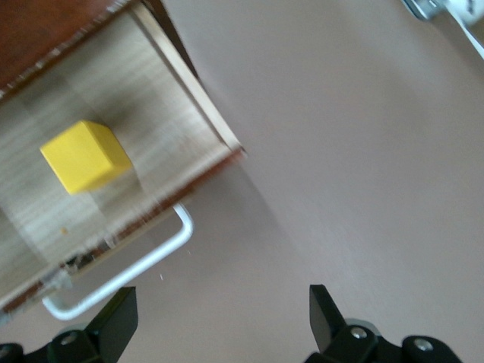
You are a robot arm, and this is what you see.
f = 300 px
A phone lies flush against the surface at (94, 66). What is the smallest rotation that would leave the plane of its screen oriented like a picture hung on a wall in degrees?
85
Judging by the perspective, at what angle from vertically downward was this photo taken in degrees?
2
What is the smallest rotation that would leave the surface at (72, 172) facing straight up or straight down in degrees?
2
